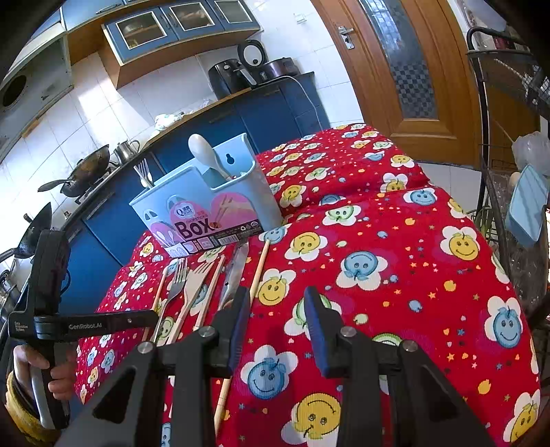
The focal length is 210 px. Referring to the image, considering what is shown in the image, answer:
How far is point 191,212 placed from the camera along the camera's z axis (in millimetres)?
238

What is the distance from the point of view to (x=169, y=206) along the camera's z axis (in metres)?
0.237

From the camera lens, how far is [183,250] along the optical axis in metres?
0.285

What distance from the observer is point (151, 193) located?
228 mm

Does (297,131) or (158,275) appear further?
(297,131)

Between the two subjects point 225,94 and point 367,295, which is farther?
point 225,94

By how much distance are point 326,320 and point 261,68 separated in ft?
5.268

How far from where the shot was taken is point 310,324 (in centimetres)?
10.0

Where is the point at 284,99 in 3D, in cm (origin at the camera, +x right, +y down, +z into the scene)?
(5.0, -84.7, 107.6)

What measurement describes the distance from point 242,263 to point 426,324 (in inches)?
6.86

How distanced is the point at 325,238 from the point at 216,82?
1.373m

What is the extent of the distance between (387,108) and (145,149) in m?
1.393

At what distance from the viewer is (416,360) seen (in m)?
0.056

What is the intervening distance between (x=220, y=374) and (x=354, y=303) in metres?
0.099

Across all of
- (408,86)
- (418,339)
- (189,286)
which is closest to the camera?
(418,339)

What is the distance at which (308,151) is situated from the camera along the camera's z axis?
382 millimetres

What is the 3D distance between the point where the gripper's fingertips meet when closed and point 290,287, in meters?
0.038

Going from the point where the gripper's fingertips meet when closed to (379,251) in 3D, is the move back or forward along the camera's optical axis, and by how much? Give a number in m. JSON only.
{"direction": "forward", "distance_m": 0.024}

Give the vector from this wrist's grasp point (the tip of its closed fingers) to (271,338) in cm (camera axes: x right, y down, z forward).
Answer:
(-0.4, 3.4, 0.9)

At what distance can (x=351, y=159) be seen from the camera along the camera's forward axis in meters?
0.288

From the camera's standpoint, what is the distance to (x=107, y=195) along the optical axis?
1.923 ft

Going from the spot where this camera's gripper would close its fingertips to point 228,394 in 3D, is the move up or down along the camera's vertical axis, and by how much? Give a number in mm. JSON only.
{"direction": "down", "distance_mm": 70}

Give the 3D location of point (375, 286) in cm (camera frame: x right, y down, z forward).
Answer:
(6.9, 3.3, 13.3)

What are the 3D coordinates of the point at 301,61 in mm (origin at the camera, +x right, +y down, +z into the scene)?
(189, -1303, 1131)

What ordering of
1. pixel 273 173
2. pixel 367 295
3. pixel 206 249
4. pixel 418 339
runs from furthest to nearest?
pixel 273 173
pixel 206 249
pixel 367 295
pixel 418 339

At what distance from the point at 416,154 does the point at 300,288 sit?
1.480 meters
